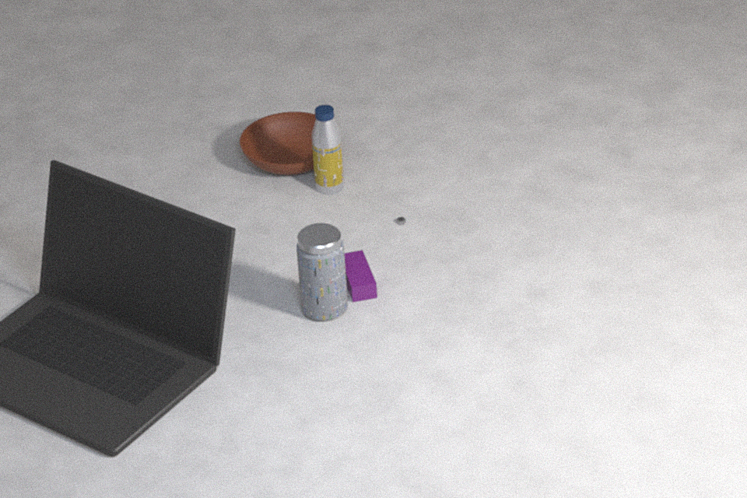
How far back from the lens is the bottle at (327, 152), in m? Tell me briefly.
3.52 metres or so.
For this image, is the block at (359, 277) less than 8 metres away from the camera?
Yes.
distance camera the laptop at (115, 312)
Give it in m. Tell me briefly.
I'd say 3.29 metres.
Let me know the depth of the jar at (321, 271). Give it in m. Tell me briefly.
The depth is 3.24 metres.
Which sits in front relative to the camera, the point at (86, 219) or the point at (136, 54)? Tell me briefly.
Pretty sure it's the point at (86, 219).
